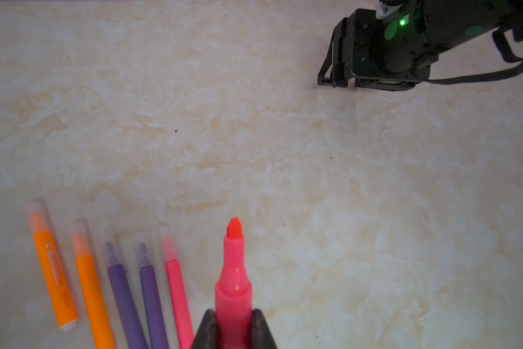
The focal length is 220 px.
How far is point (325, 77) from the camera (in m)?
0.329
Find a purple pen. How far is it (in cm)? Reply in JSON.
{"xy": [136, 340], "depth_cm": 20.8}
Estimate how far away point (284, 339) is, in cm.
23.1
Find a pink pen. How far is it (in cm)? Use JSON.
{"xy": [173, 269], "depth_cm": 23.2}
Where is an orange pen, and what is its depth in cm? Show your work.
Location: (42, 236)
Edges: (32, 201), (70, 329)
Span in the image = sqrt((70 - 32)^2 + (329 - 201)^2) = 134 px
Real span: about 14.0 cm
Distance = focal length * real span / span in the image = 220 * 14.0 / 134 = 23.0 cm
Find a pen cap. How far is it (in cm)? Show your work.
Location: (164, 230)
Edges: (163, 222), (171, 261)
Span in the image = sqrt((171 - 163)^2 + (261 - 222)^2) = 40 px
Real span: about 4.3 cm
Distance = focal length * real span / span in the image = 220 * 4.3 / 40 = 23.6 cm
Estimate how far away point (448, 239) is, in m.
0.285
